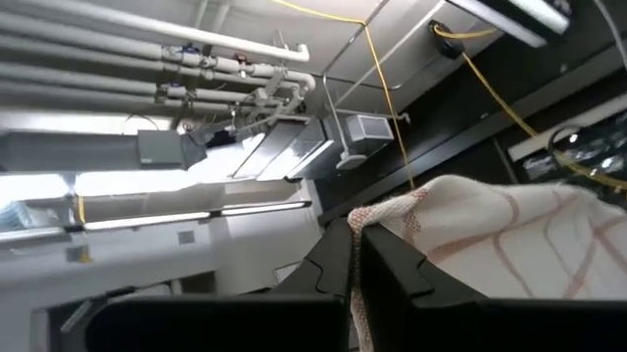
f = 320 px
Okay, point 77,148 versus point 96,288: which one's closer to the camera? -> point 77,148
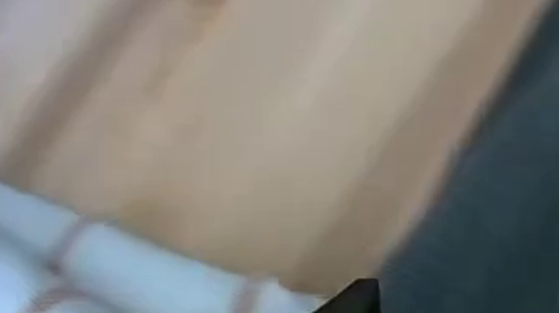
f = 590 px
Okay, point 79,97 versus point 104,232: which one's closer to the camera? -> point 104,232
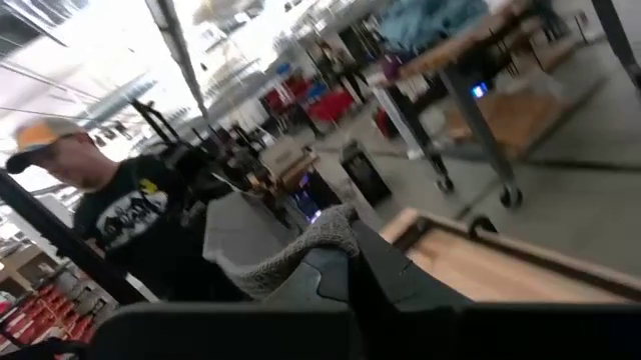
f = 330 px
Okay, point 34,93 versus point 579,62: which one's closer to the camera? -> point 579,62
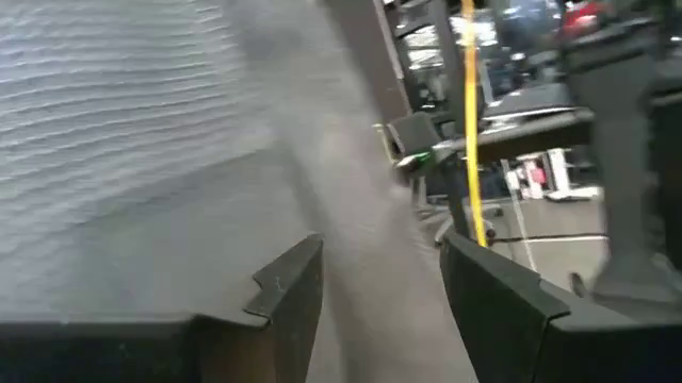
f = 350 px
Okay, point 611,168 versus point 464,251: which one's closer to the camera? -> point 464,251
